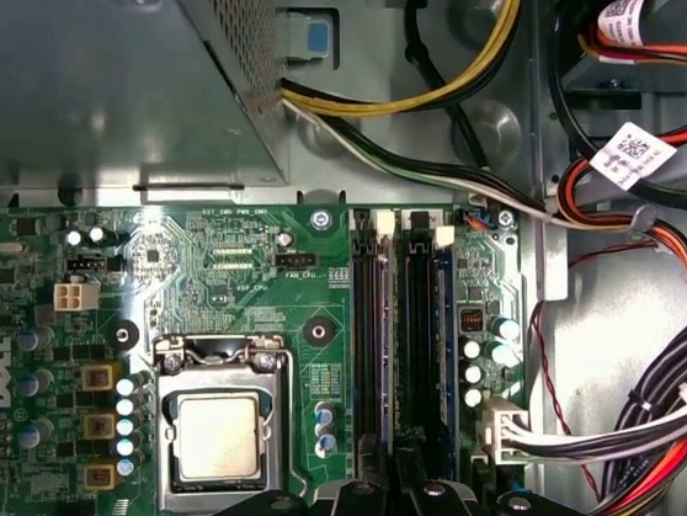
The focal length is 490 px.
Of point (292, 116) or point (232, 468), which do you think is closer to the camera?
point (232, 468)

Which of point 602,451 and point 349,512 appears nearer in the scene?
point 349,512

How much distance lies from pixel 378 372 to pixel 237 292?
6.3 cm

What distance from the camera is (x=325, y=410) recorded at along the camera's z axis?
7.25 inches

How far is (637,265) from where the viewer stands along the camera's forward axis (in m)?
0.209

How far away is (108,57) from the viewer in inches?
3.20

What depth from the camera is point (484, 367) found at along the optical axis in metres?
0.184

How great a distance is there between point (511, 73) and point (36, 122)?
6.94 inches

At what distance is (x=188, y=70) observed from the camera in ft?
0.285

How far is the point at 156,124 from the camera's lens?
12.0 centimetres

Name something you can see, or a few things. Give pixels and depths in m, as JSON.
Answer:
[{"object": "green board", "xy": [251, 282], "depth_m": 0.191}]

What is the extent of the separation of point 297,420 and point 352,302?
0.051 m

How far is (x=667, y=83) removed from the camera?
0.190 metres

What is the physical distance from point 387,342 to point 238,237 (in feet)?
0.232

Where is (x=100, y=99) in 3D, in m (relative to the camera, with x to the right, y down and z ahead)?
(-0.050, -0.033, 0.101)

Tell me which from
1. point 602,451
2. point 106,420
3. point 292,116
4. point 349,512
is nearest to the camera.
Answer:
point 349,512

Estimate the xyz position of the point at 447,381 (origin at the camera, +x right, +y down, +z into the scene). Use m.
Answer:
(0.037, 0.044, 0.173)

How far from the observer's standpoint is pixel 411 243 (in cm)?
17.7
